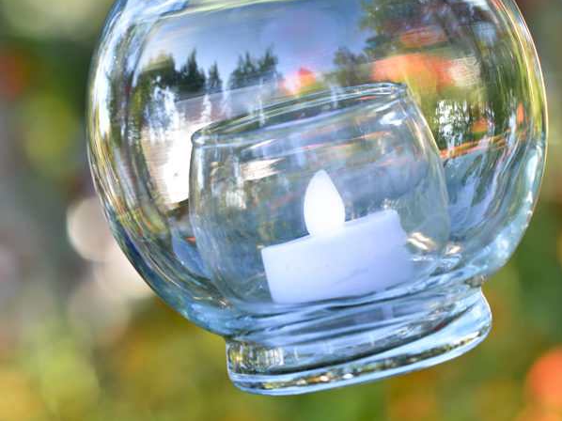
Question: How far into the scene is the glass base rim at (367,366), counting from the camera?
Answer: 0.379 m.

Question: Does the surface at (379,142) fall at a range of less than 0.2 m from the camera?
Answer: No.

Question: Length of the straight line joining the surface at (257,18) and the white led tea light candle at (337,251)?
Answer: 0.062 m.

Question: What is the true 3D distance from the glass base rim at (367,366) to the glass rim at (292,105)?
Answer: 0.071 m.

